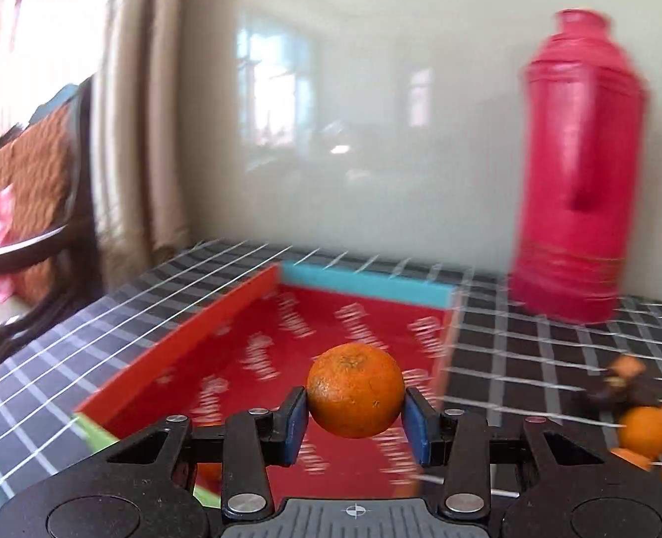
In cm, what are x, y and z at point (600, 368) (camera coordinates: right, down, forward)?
(24.0, 8.3, 25.8)

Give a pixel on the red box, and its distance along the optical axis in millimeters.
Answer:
(337,331), 334 millimeters

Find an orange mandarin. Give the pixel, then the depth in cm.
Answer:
(355, 391), 12.0 cm

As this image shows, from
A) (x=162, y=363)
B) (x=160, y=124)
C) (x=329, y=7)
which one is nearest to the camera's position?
(x=162, y=363)

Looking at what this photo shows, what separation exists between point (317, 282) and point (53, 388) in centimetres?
26.3

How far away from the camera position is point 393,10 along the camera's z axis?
44.2cm

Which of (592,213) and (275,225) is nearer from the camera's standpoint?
(592,213)

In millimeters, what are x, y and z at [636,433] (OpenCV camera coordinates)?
(185, 95, 151)

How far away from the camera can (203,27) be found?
1.861ft

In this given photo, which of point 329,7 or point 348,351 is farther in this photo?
point 329,7

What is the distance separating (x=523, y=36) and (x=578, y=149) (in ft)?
0.781

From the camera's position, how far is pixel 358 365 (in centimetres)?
12.6

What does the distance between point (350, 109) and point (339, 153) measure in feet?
0.231

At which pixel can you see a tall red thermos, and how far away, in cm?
[580, 172], 27.9 cm

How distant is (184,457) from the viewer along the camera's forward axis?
0.254 ft

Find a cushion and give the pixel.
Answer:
(19,187)

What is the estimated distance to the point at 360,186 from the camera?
54.5 cm

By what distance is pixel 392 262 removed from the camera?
1.678 feet

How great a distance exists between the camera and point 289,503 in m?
0.058

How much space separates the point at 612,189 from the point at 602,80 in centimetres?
11.0

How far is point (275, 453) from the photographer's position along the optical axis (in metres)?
0.093
